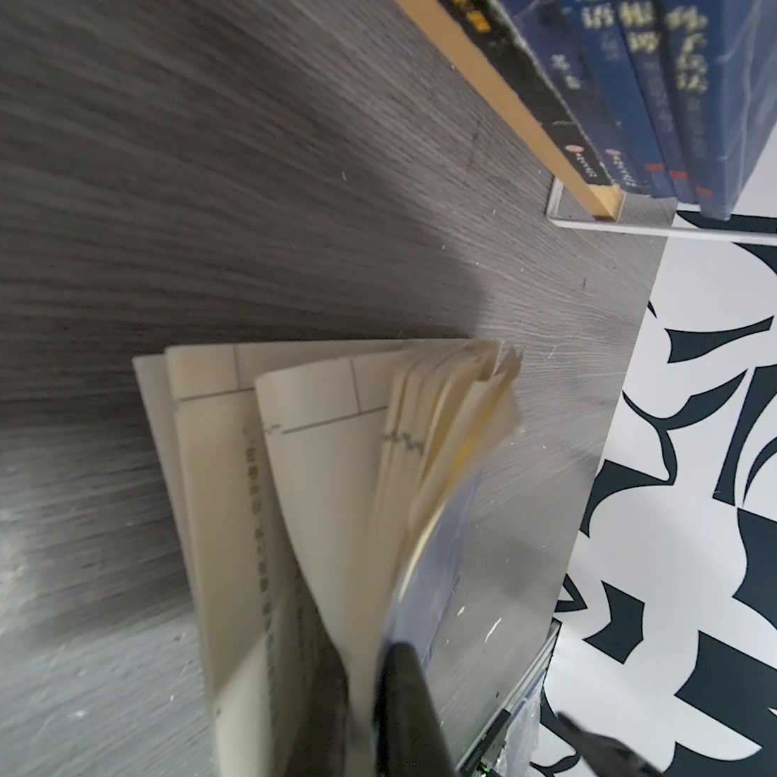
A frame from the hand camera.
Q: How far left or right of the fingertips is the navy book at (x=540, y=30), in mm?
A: right by 37 millimetres
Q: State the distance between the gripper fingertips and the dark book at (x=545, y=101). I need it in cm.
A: 14.2 centimetres
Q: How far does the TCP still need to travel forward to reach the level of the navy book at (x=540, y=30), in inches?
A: 2.1 inches
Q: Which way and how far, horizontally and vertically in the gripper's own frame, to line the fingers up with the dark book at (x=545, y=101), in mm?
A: right by 51 millimetres, up by 99 millimetres
